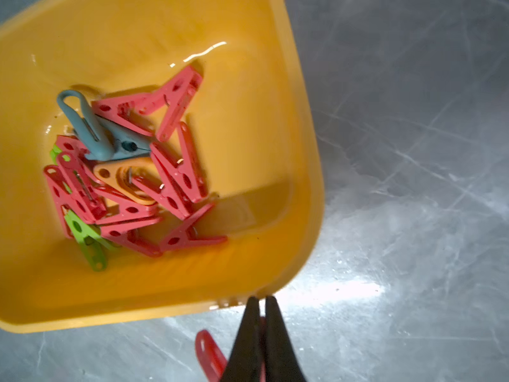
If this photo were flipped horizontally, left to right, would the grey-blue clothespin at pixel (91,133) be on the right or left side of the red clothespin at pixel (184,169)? right
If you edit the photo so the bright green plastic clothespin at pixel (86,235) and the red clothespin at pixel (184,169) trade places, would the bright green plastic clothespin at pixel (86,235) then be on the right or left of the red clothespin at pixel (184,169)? right
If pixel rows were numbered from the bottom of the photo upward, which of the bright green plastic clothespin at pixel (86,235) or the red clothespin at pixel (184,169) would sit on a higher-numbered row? the red clothespin
